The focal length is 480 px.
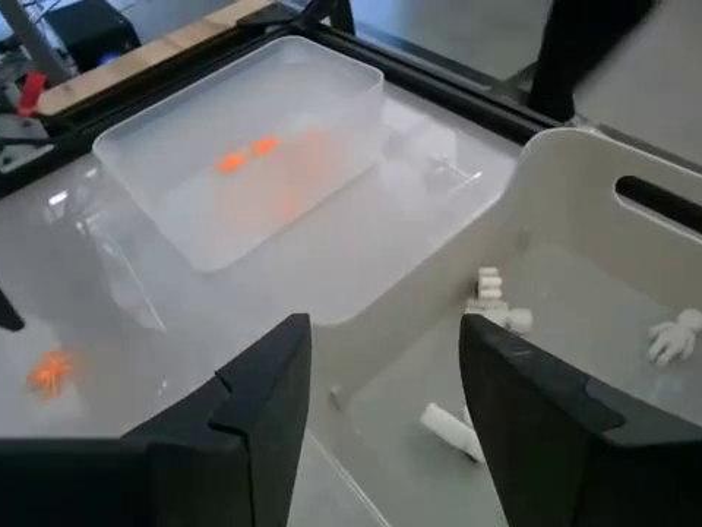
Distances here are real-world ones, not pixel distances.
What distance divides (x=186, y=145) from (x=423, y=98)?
20.5 centimetres

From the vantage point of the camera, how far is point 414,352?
0.849 feet

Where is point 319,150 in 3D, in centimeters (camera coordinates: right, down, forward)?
(-2.1, -7.6, 32.2)

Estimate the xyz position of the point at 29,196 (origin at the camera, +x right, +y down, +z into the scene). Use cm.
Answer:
(-29.0, -6.0, 42.7)

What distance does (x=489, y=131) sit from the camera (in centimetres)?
37.5

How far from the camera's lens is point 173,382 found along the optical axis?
27.6 cm

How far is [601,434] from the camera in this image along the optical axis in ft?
0.197

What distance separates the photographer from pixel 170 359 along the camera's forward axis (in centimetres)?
28.7

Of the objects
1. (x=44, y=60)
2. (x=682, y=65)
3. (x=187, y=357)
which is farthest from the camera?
(x=682, y=65)

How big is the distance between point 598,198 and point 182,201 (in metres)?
0.298

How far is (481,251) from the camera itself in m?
0.260

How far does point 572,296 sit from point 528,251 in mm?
38

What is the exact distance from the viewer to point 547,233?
0.277 metres

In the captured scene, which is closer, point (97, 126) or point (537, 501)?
point (537, 501)

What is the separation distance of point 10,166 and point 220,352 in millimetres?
304

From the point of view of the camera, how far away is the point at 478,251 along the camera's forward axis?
0.258 meters

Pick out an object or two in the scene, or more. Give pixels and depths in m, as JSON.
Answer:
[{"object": "grey tray", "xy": [647, 293], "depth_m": 0.252}]

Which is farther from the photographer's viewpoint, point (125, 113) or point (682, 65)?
point (682, 65)
